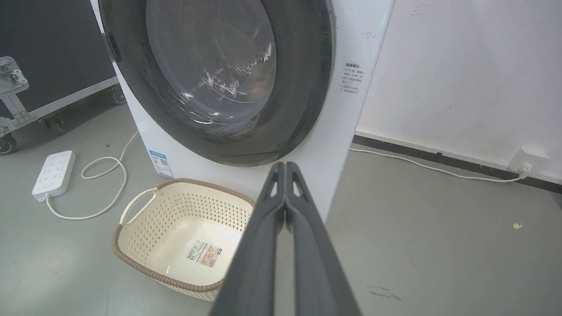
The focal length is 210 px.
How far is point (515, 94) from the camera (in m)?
0.68
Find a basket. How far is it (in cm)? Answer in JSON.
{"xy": [176, 242], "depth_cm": 60.1}
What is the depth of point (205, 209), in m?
0.63
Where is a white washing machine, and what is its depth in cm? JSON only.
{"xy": [244, 71], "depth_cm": 44.3}
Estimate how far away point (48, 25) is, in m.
0.79
